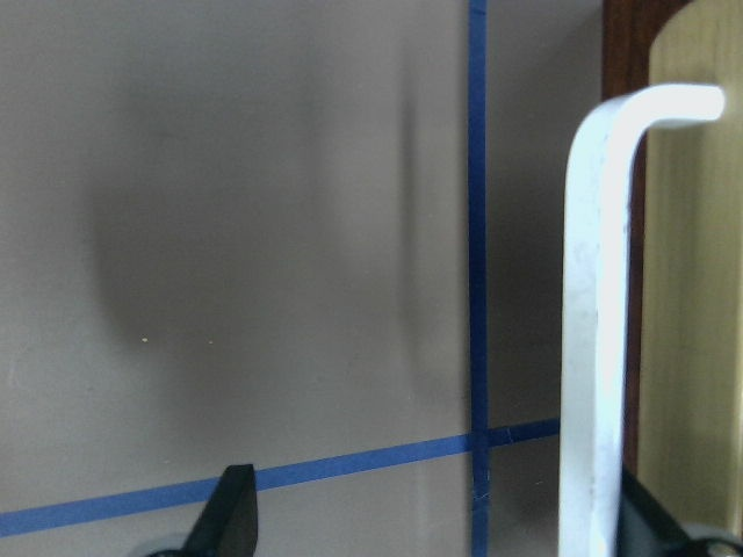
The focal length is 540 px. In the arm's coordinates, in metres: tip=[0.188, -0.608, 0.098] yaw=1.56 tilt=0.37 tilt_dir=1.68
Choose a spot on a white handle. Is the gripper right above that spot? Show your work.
White handle: pixel (596, 347)
Spot straight below the gripper: (324, 388)
Gap right in the image: about 0.025 m
Gap up in the image: about 0.044 m
Image right, in the arm's axes = (cos(yaw), sin(yaw)) = (cos(1.56), sin(1.56)) = (0.011, 1.000)
Image up, in the arm's axes = (-sin(yaw), cos(yaw)) = (-1.000, 0.011)
Move = gap right * image right + gap up * image up = 0.025 * (0.011, 1.000) + 0.044 * (-1.000, 0.011) = (-0.044, 0.025) m
New position = tip + move = (0.188, -0.608) + (-0.044, 0.025) = (0.144, -0.583) m
Length of the move = sqrt((-0.044)^2 + 0.025^2) = 0.051 m
Lined up (within 0.02 m)? 0.051 >= 0.02, so no
